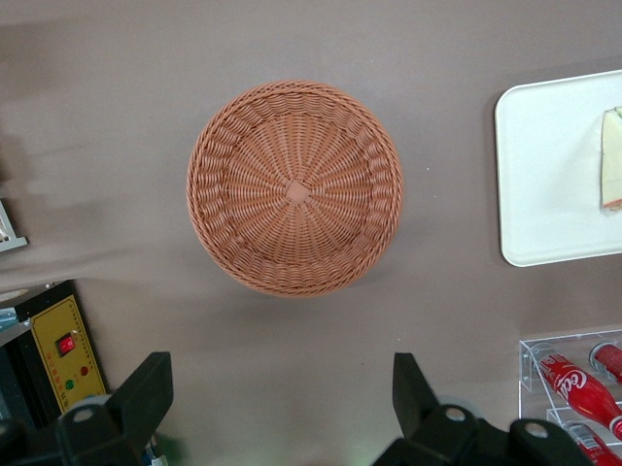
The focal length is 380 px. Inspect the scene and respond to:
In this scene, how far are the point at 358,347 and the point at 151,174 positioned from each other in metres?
0.422

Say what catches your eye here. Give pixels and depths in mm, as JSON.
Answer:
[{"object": "tray", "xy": [543, 165], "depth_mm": 552}]

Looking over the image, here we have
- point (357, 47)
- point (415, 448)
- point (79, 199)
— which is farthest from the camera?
point (79, 199)

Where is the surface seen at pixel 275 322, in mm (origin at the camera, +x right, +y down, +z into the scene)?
(-62, 137, 609)

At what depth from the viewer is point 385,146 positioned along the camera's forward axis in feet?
1.629

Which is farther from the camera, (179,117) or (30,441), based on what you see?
(179,117)

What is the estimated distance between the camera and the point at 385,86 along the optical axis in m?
0.534

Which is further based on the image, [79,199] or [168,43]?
[79,199]

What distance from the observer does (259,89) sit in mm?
482

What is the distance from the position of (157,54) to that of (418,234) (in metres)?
0.459

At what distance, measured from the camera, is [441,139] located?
548 mm

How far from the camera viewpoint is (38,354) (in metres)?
0.509

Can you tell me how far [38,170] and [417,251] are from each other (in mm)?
587

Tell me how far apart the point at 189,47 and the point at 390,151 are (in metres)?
0.317

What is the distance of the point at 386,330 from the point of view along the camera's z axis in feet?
2.005

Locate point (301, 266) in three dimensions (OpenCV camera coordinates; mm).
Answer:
(-18, 43, 567)

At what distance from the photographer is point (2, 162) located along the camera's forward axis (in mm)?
560

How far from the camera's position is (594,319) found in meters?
0.604
